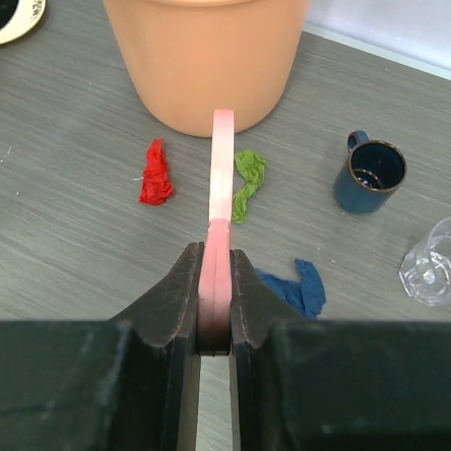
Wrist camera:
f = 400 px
From the camera's view, the dark blue mug is not on which side of the thin pink paddle: left or right?
Answer:
left
Would a depth camera at this viewpoint give the thin pink paddle a greater depth reading than the dark blue mug?
Answer:
no
If the camera may only move in a straight line, which of the dark blue mug or the thin pink paddle is the longer trip to bump?
Answer:
the dark blue mug
An instruction says 'move ___ from the thin pink paddle to reach the dark blue mug' in the camera's view. Which word would make it wrong, right or left?
Answer:
left
